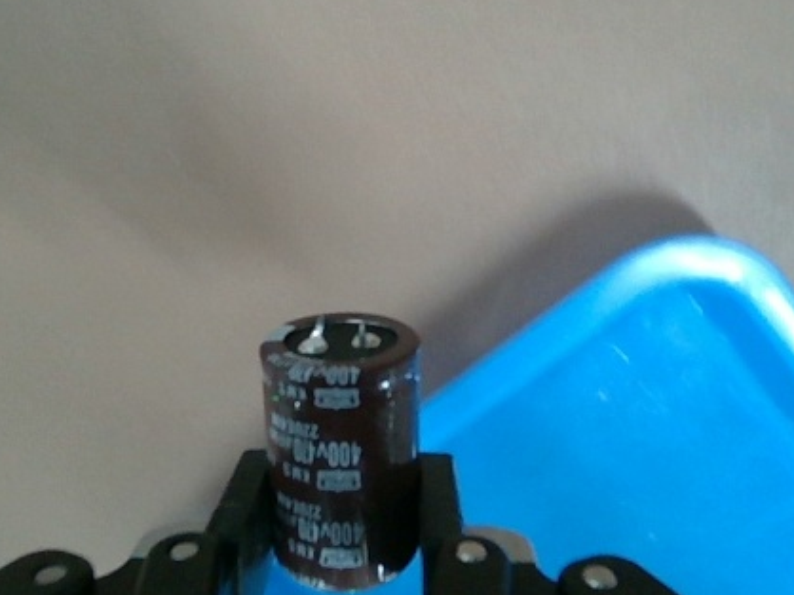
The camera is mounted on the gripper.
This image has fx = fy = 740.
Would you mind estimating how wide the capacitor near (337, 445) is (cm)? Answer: 2.8
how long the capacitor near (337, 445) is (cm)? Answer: 5.1
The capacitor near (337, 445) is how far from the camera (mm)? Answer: 129
